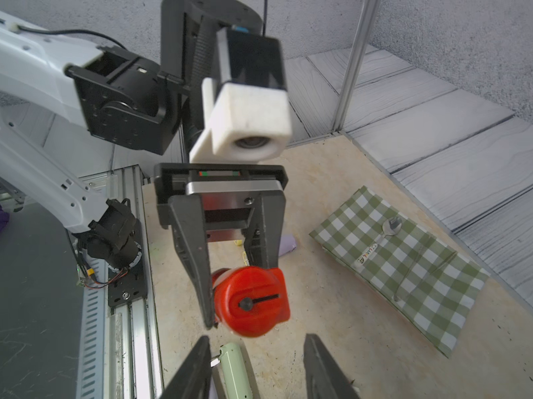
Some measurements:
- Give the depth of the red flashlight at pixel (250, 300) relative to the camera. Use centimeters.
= 11.5
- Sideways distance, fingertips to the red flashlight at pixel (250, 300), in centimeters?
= left 0.6
